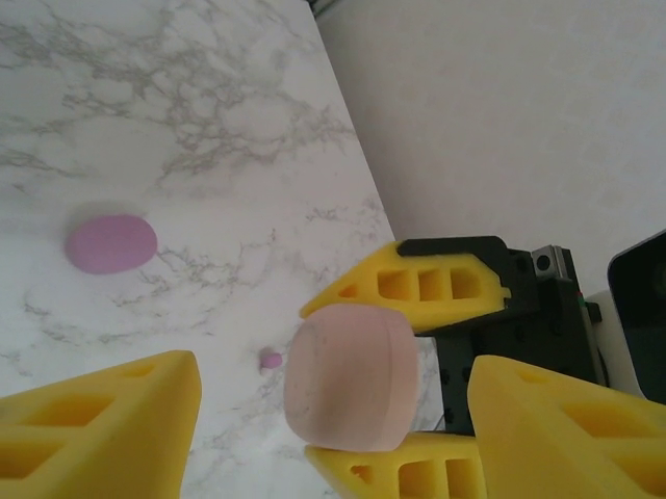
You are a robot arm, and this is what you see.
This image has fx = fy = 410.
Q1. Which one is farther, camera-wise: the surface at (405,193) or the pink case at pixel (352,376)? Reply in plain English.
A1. the surface at (405,193)

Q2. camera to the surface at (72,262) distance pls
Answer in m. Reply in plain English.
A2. That's 0.287 m.

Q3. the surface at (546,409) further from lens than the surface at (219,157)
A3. no

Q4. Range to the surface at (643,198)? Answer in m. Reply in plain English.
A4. About 0.536 m.

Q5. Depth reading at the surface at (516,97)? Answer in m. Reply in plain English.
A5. Its depth is about 0.591 m.

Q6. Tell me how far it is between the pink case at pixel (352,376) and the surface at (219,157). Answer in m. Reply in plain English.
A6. Straight line: 0.367 m.

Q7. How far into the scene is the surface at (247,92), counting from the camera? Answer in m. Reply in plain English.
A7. I'd say 0.485 m.

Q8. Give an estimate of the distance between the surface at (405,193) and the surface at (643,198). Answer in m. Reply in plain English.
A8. 0.341 m or so.

